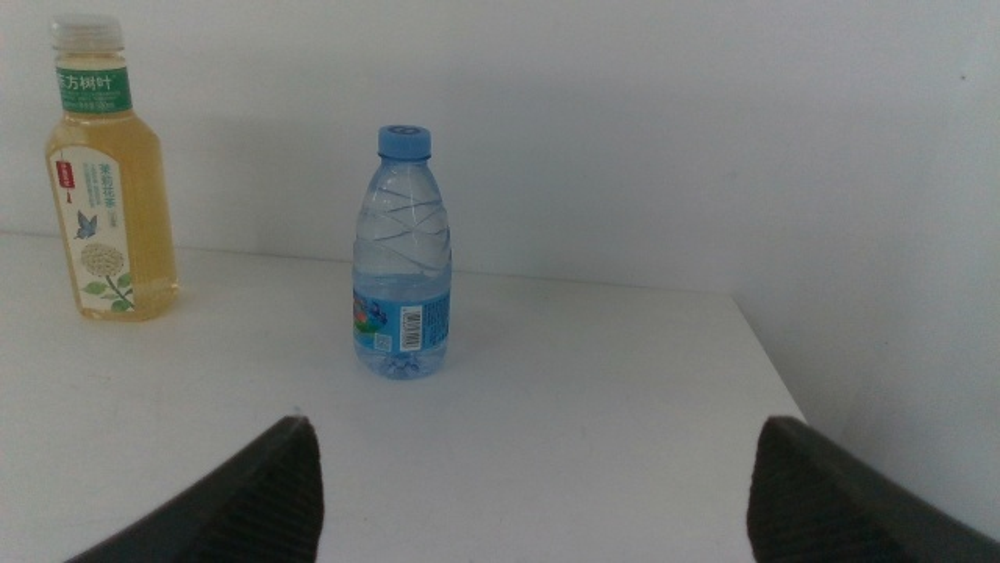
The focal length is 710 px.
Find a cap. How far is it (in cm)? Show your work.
Location: (403, 139)
Endpoints: (378, 143), (430, 143)
Span in pixels = 430 - 378 = 52 px
Physical span ≈ 3.1 cm
Distance = focal length × physical span / span in pixels = 710 × 3.1 / 52 = 42.3 cm
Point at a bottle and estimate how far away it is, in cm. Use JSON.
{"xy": [102, 149], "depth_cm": 46.1}
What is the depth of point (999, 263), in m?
0.503
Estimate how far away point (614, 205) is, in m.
0.631
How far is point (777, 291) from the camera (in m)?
0.662
